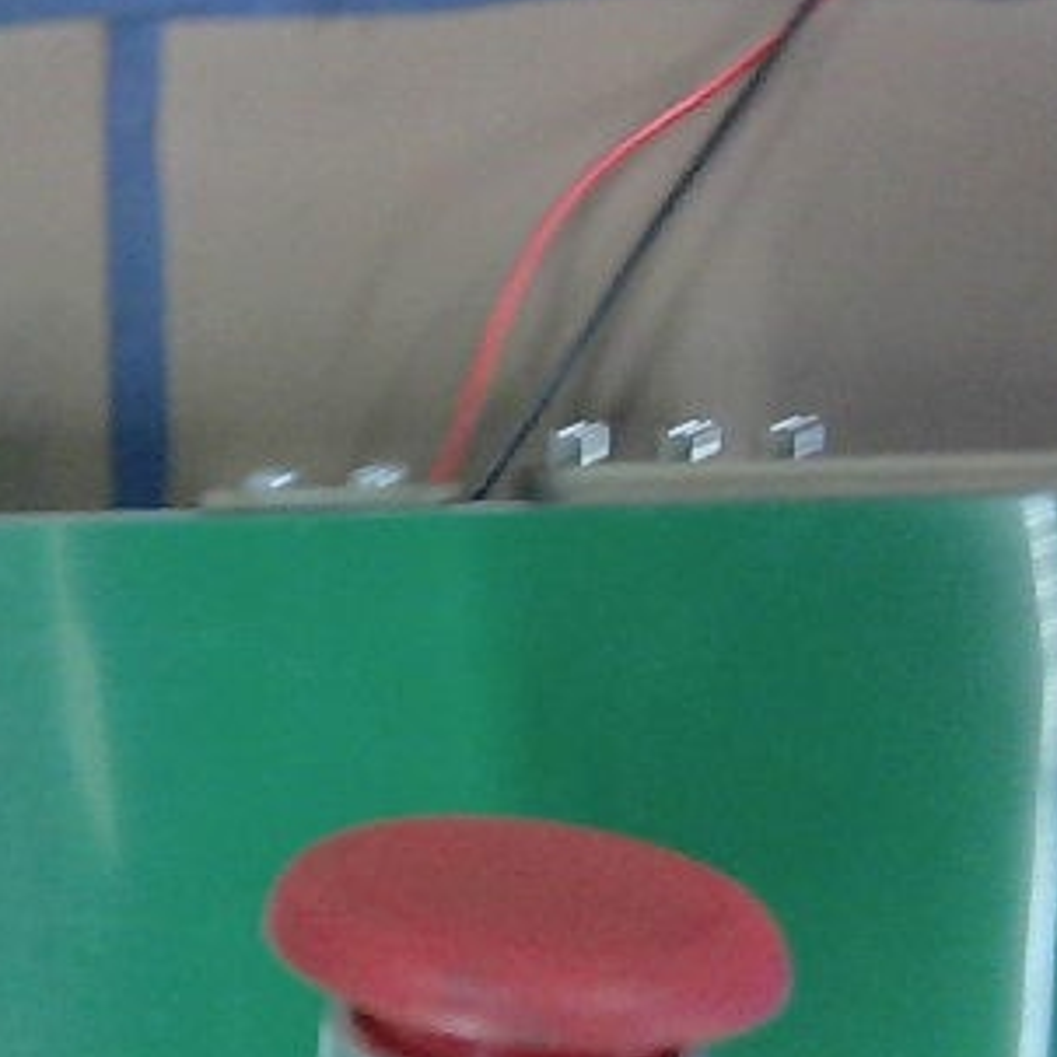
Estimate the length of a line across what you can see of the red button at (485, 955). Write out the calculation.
Real span ≈ 4.4 cm
Edges: (281, 955), (785, 955)
Span in the image = 785 − 281 = 504 px
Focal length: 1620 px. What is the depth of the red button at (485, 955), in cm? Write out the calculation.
Distance from the camera = focal length × real span ÷ span in the image = 1620 × 4.4 ÷ 504 = 14.1 cm
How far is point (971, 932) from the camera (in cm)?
23.4
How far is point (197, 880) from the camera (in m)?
0.231
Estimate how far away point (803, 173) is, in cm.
28.8
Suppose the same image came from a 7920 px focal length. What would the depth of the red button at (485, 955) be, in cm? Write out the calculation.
Distance from the camera = focal length × real span ÷ span in the image = 7920 × 4.4 ÷ 504 = 69.1 cm
